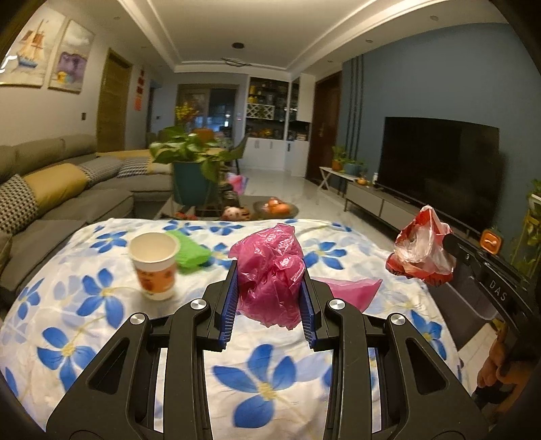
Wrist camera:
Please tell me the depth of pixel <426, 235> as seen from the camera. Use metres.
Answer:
approx. 0.157 m
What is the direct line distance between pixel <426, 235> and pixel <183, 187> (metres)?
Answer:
approx. 0.661 m
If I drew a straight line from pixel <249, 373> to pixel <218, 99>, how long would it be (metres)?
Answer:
approx. 5.270 m
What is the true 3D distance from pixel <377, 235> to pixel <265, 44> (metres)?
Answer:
approx. 3.660 m
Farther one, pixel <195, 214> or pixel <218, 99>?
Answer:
pixel <218, 99>
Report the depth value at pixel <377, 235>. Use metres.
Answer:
approx. 1.886 m
